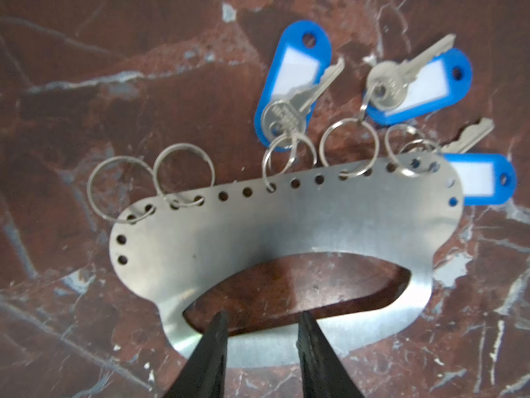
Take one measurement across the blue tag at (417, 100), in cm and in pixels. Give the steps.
Physical size ≈ 4.5 cm
Edge pixels: (384, 125), (469, 62)
Size in pixels = √((469 - 384)² + (125 - 62)²) = 106 px
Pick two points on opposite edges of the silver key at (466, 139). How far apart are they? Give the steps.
Physical size ≈ 2.5 cm
Edge pixels: (449, 153), (492, 119)
Size in pixels = √((492 - 449)² + (153 - 119)²) = 55 px
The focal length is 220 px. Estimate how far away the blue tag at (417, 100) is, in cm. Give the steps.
Depth = focal length · physical size / size in pixels = 220 · 4.5 / 106 = 9.3 cm
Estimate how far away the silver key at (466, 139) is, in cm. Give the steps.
Depth = focal length · physical size / size in pixels = 220 · 2.5 / 55 = 10.0 cm
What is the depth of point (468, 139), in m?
0.102
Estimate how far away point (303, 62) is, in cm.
9.1
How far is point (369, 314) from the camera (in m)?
0.106
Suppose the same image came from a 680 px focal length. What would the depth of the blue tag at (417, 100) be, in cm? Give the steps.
Depth = focal length · physical size / size in pixels = 680 · 4.5 / 106 = 28.9 cm
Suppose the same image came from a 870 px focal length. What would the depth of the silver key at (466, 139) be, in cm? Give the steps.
Depth = focal length · physical size / size in pixels = 870 · 2.5 / 55 = 39.5 cm
